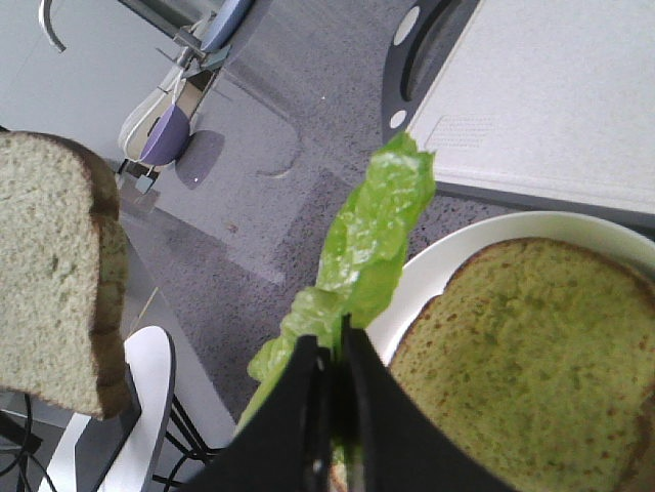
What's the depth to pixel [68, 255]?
25.0 centimetres.
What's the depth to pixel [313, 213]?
42.4 centimetres.
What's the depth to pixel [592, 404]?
15.6 centimetres.
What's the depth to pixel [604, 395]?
15.4 centimetres.
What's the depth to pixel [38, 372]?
26.2 centimetres.
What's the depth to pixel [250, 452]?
7.0 centimetres.
